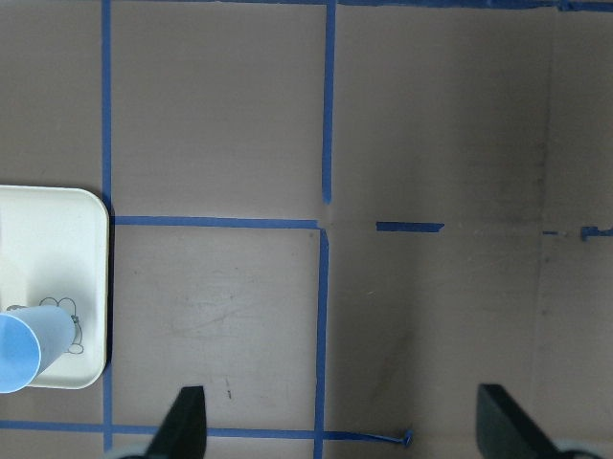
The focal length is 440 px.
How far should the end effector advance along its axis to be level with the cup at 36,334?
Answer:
24.9 centimetres.
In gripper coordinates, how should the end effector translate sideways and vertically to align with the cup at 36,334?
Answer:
26.7 centimetres to the left; 6.5 centimetres down.
